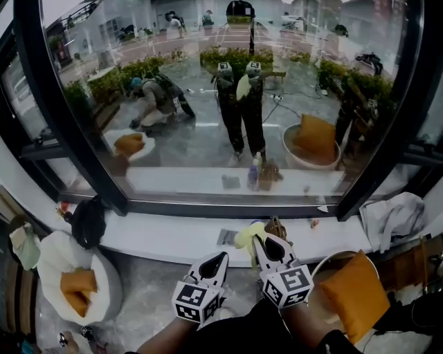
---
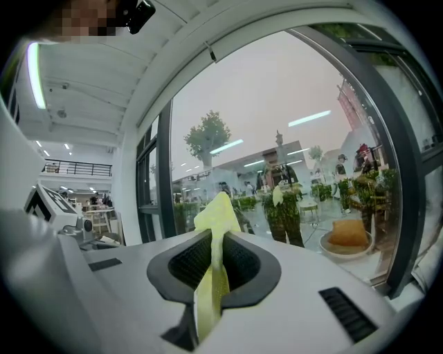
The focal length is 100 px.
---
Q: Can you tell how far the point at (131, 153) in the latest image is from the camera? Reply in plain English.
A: Relative to the camera, the point at (131, 153) in the latest image sits at a depth of 142.0 centimetres.
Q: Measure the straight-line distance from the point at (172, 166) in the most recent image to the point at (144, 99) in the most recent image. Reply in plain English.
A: The Euclidean distance from the point at (172, 166) in the most recent image to the point at (144, 99) in the most recent image measures 121.8 centimetres.
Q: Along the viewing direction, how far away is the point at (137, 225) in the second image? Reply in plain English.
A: Seen from the camera, the point at (137, 225) in the second image lies at a depth of 127.6 centimetres.
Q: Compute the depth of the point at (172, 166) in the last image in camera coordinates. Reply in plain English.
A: The estimated depth of the point at (172, 166) in the last image from the camera is 104.2 centimetres.
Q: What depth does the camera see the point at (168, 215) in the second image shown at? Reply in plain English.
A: From where the picture was taken, the point at (168, 215) in the second image shown is about 88.0 centimetres away.
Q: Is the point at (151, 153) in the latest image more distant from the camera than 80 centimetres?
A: Yes.
